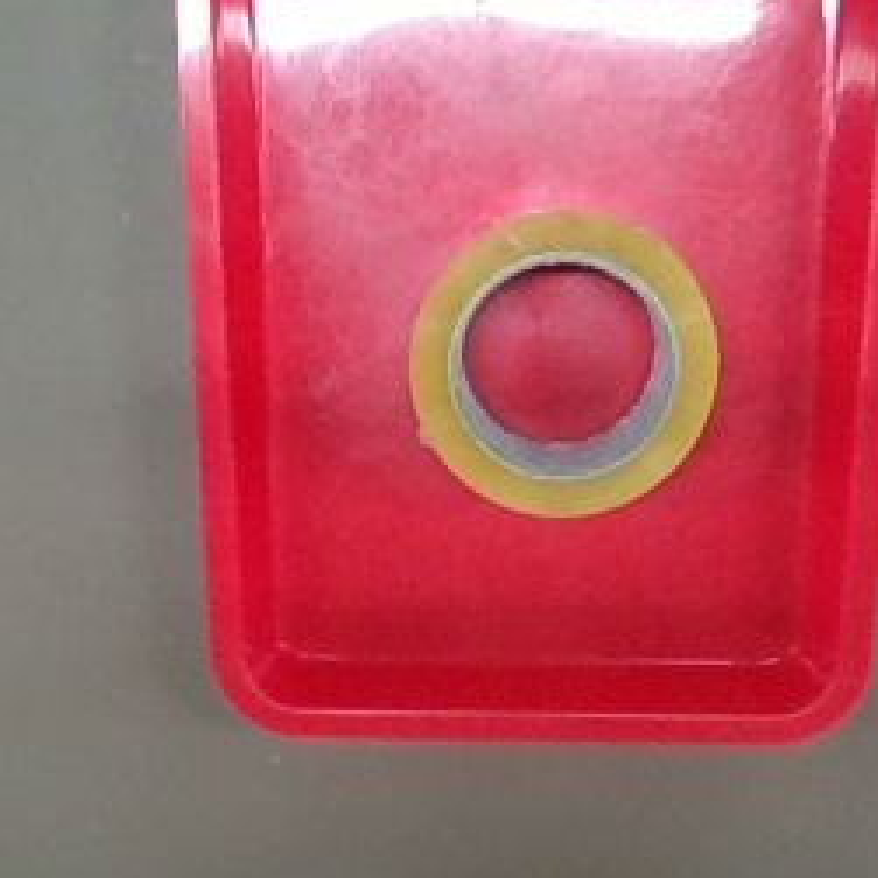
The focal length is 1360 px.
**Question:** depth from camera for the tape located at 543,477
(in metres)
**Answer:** 0.529 meters from the camera.

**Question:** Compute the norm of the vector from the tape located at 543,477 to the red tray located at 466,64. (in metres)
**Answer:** Somewhere around 0.159 meters.

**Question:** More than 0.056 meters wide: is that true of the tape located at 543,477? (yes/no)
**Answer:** yes

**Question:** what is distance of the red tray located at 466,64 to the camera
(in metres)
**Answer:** Depth: 0.508 meters.

